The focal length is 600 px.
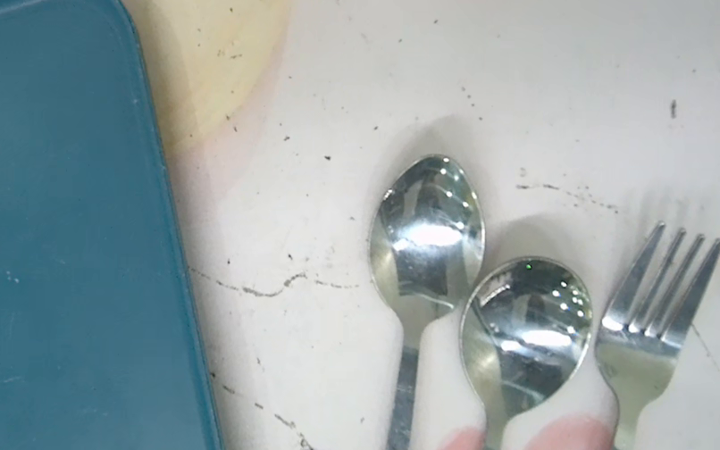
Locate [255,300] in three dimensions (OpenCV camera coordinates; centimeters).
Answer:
(-3.9, 2.5, 21.7)

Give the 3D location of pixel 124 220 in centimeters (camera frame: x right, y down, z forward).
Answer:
(-8.7, -0.1, 21.1)

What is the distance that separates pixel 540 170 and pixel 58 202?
0.172m

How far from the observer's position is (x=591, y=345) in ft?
0.719

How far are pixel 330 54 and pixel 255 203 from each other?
0.184ft

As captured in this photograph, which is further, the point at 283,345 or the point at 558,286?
the point at 283,345

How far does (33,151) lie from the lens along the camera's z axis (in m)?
0.209

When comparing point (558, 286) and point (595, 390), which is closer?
point (558, 286)

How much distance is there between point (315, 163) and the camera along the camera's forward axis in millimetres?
213

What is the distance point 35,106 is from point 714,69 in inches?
9.20

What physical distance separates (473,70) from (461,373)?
9.6 cm

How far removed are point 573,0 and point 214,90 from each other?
0.125m

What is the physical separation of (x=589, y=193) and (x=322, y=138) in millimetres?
88

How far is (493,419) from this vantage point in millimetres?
218

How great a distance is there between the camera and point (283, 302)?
217mm

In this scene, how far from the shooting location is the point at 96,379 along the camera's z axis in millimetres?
215

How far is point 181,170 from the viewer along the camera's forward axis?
0.213m

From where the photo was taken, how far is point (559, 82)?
211mm

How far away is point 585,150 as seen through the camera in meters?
0.213

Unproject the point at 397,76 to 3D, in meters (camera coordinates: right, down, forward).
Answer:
(0.012, -0.049, 0.211)
